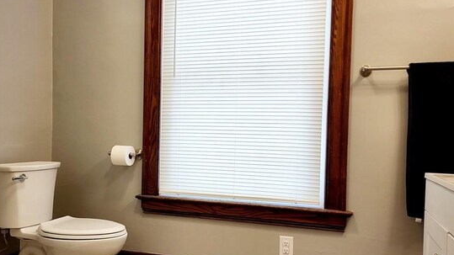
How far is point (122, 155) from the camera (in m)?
2.396
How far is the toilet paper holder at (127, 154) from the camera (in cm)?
248.9
